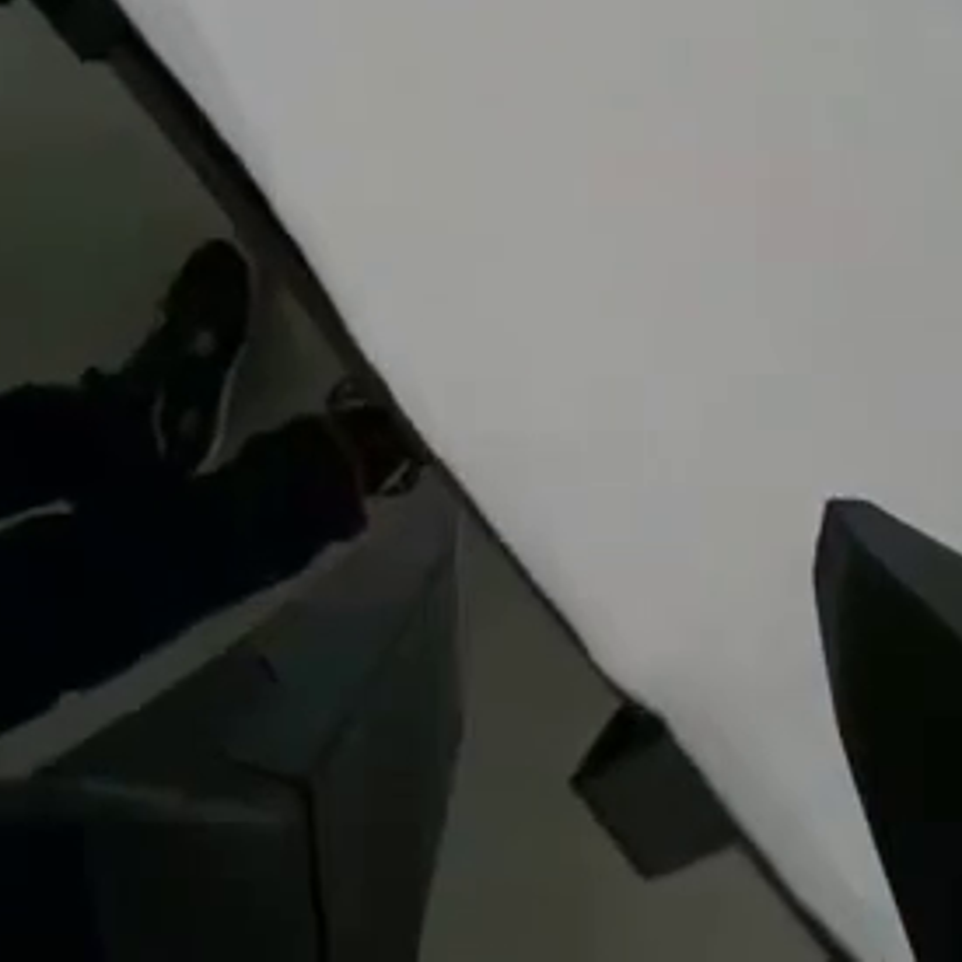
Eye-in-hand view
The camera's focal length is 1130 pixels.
the shoe at (176, 379) grasp width: 102 mm
the shoe at (176, 379)/the white cloth at (925, 106) closer to camera: the white cloth
the shoe at (176, 379) size along longest axis: 224 mm
